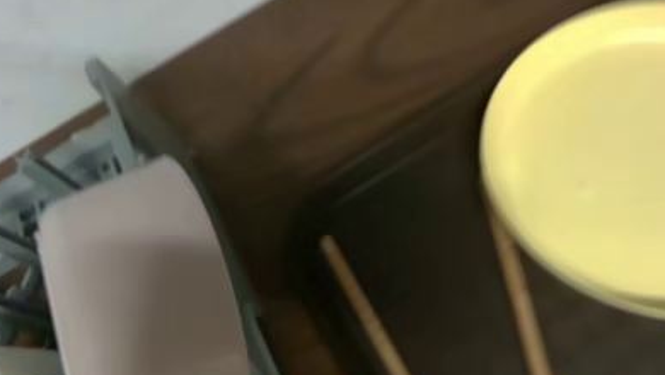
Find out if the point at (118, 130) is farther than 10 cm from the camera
Yes.
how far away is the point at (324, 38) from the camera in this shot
It's about 40.1 cm away.
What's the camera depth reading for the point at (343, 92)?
37.6 cm.
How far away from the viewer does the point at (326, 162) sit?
It's roughly 35.4 cm from the lens.
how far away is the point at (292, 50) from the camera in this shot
The depth is 40.3 cm.
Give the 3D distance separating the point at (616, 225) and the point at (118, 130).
Looks like 26.0 cm.
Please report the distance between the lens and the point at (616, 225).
29.4 cm.
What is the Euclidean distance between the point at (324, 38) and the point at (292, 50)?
It comes to 2.5 cm.
